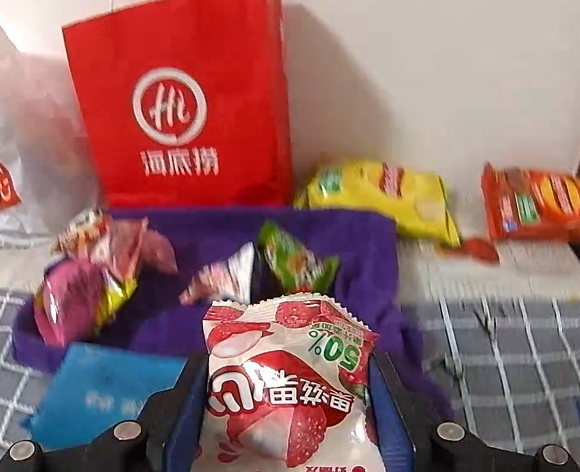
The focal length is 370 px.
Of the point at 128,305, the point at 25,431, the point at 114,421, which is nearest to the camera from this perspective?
the point at 114,421

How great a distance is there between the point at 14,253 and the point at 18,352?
0.775 ft

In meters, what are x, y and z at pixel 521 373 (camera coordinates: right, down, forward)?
(0.194, 0.110, 0.248)

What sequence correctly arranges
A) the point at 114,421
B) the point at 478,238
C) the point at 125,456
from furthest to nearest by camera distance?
1. the point at 478,238
2. the point at 114,421
3. the point at 125,456

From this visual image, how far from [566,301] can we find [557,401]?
0.411ft

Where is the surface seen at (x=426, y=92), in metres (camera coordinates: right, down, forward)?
(0.174, -0.187, 0.427)

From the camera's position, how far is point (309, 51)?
0.412 m

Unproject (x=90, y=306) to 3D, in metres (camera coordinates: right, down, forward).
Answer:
(-0.170, 0.057, 0.277)

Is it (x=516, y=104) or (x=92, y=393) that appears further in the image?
(x=516, y=104)

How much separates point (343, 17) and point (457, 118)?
7.76 inches

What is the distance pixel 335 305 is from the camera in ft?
0.423

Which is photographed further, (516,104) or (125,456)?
(516,104)

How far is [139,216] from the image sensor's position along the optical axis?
41.0 centimetres

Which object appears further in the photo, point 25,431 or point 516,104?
point 516,104

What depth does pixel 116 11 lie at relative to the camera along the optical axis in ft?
0.941

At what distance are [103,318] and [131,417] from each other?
0.131 m

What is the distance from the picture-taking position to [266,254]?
1.022 ft

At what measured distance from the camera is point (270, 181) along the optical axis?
0.388 metres

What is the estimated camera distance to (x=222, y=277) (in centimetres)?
28.4

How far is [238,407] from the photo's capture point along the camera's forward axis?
9.5cm

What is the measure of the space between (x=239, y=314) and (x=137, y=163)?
33.6 centimetres

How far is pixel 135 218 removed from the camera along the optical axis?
409 mm

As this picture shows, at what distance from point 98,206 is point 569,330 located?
1.864 ft
